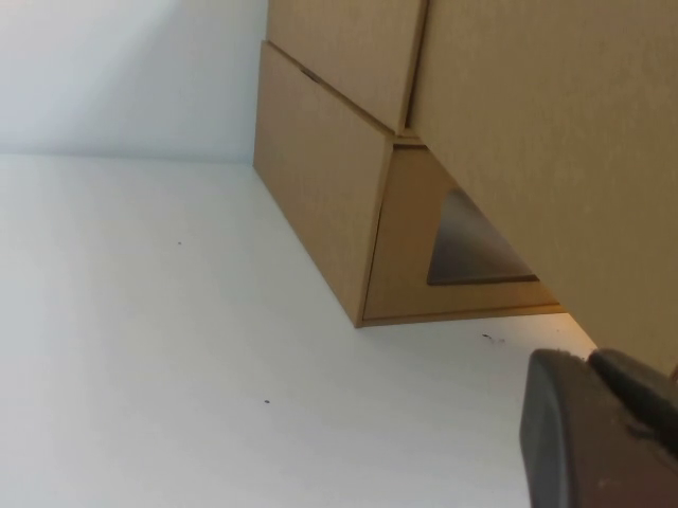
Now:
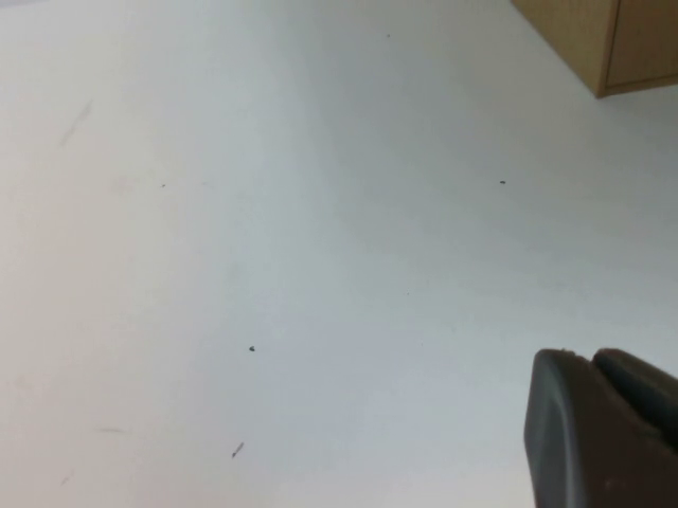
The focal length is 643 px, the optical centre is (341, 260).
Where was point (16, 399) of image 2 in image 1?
out of view
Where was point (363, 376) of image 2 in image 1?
out of view
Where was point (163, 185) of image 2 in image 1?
out of view
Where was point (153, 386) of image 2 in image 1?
out of view
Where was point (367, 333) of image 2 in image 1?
out of view
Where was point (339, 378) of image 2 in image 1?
out of view
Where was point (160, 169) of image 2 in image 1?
out of view
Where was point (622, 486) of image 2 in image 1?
on the gripper
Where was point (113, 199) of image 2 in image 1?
out of view
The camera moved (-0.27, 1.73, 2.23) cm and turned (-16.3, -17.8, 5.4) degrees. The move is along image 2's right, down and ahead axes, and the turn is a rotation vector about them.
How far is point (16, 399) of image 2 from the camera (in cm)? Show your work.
Same point in image 1: out of view, so can't triangulate
Estimated depth: about 24.1 cm
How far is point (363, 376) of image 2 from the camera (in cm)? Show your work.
Same point in image 1: out of view, so can't triangulate
Estimated depth: about 22.8 cm
